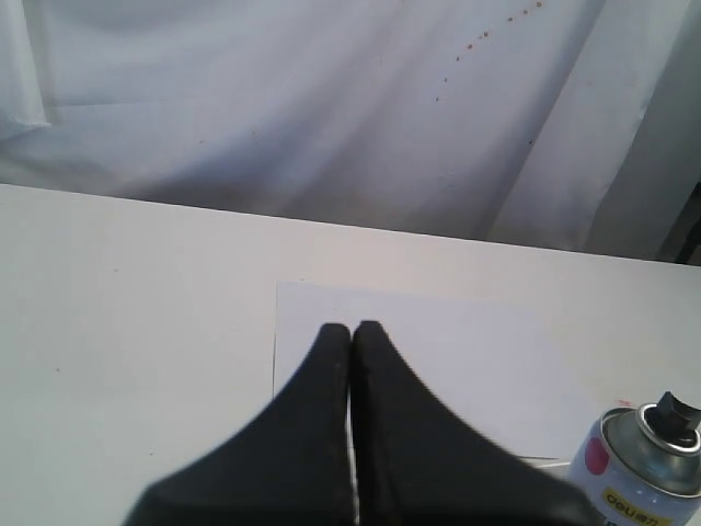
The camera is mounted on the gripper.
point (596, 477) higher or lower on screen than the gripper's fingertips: lower
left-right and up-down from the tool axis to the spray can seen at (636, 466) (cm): right by 15.3; down by 14.5
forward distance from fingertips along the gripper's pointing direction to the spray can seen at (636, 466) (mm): 130
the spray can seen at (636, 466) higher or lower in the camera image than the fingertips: lower
